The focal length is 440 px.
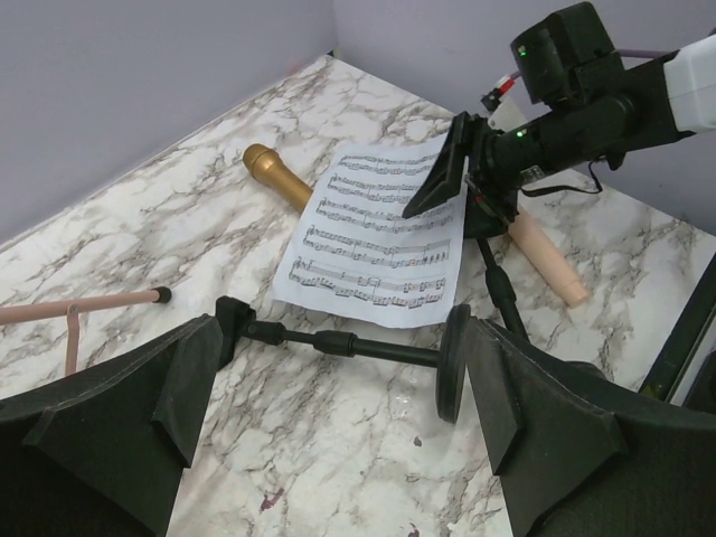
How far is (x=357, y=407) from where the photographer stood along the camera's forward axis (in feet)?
1.466

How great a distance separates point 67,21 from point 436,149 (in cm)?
49.3

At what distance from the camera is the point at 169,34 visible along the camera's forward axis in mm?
609

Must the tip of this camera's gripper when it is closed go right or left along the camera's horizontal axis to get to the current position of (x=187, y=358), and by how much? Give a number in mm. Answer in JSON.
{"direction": "left", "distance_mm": 42}

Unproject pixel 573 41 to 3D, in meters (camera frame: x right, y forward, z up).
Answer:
(0.168, 0.344, 0.184)

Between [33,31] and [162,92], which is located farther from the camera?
[162,92]

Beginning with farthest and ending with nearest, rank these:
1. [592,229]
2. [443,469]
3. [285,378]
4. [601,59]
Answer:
1. [592,229]
2. [285,378]
3. [443,469]
4. [601,59]

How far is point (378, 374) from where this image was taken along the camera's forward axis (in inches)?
18.38

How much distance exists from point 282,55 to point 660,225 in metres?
0.657

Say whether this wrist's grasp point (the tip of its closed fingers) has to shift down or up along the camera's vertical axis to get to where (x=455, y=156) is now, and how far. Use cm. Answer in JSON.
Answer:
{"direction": "up", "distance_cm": 13.7}

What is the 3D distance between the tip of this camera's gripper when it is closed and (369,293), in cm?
34.7

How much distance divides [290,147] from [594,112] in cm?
46.4

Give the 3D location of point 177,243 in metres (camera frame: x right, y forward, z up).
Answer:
(-0.244, 0.579, 0.041)

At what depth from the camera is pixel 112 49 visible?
1.854 feet

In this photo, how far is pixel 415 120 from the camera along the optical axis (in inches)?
27.98

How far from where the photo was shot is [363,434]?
431 millimetres

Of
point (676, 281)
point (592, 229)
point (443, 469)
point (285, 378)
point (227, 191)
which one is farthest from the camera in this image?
point (227, 191)

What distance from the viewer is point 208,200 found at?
62.2 cm

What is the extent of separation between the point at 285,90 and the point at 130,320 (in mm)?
482

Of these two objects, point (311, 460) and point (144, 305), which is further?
point (144, 305)

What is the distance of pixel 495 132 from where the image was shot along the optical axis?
0.451 meters

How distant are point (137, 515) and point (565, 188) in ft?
2.029

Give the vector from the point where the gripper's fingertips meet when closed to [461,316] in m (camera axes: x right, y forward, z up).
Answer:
(0.095, 0.239, -0.018)

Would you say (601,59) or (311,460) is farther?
(311,460)

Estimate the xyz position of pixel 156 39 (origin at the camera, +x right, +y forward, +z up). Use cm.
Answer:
(-28.4, 59.9, 32.3)

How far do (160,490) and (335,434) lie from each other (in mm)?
343

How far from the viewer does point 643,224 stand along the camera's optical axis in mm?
574
